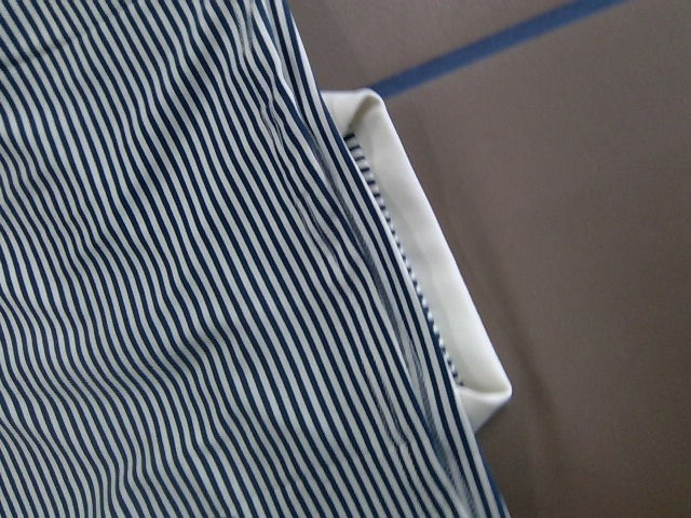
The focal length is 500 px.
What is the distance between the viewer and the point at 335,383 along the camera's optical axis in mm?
239

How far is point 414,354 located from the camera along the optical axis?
23.5 cm

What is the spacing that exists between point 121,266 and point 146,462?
0.101 m

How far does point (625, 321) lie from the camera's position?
233mm

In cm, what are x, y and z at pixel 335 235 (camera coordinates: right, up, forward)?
(-0.6, 1.0, 23.9)

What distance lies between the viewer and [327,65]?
25.1 cm

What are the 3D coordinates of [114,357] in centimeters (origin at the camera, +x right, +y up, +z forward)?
(-11.8, -5.1, 25.4)

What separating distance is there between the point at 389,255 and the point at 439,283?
2.7 cm

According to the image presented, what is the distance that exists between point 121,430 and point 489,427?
18.6 cm

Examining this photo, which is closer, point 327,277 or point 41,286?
point 327,277

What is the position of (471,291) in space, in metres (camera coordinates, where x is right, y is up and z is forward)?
(0.060, -0.017, 0.242)

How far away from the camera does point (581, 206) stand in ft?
0.773

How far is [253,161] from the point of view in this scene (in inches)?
9.61

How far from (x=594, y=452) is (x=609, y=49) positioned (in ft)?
0.624

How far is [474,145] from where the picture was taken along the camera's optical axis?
242mm

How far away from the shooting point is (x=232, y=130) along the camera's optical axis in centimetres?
24.8

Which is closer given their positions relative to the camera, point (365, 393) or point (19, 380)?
point (365, 393)

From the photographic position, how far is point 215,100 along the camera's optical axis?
0.822 feet

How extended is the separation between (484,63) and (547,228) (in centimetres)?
8.5

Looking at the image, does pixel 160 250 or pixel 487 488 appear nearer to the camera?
pixel 487 488

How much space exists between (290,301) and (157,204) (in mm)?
85
